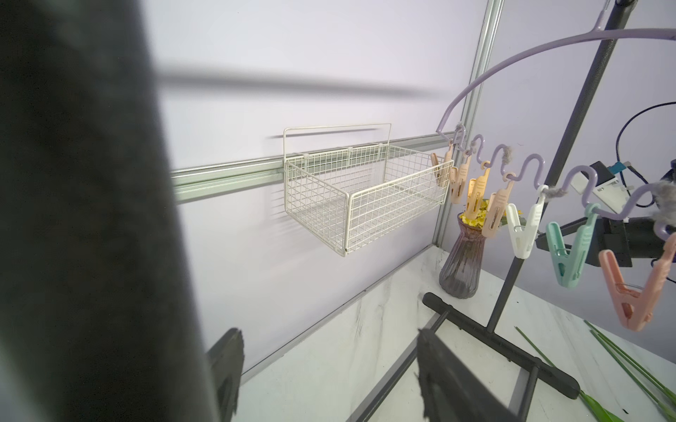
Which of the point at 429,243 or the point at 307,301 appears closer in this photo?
the point at 307,301

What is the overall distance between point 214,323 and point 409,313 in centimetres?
46.5

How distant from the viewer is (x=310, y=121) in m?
0.40

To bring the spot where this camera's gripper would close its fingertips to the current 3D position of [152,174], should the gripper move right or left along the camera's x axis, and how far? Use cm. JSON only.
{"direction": "left", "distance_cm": 2.9}

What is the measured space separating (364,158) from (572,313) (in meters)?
0.77

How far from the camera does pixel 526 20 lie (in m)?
0.63

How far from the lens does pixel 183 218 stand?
1.077ft

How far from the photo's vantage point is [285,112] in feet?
1.20

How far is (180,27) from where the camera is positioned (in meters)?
0.26

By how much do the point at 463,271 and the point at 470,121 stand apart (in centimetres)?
45.4

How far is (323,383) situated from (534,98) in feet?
2.81

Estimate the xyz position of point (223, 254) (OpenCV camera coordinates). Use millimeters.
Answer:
(-177, 71, 384)

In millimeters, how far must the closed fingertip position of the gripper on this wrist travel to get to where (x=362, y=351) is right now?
500

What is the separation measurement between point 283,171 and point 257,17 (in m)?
0.19

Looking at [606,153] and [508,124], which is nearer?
[606,153]

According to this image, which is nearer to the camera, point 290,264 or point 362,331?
point 290,264

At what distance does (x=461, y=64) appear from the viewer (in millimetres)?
670

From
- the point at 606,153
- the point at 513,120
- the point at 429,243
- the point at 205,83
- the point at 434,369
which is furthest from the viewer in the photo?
the point at 429,243

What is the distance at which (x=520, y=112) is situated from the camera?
0.68m

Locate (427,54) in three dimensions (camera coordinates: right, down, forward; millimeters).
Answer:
(223, -338, 556)

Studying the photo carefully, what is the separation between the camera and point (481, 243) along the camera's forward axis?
2.050 ft

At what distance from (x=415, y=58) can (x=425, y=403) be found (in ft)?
1.98

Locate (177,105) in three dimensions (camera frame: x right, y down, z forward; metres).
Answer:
(-0.181, -0.112, 0.277)

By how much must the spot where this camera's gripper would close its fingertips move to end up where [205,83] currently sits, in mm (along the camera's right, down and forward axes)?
(-154, -192, 193)

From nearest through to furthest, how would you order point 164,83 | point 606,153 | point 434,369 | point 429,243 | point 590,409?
point 434,369 → point 164,83 → point 590,409 → point 606,153 → point 429,243

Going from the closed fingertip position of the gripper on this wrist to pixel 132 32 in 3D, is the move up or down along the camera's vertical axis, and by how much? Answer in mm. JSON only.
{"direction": "up", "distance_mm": 76}

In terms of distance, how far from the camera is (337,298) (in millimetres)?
633
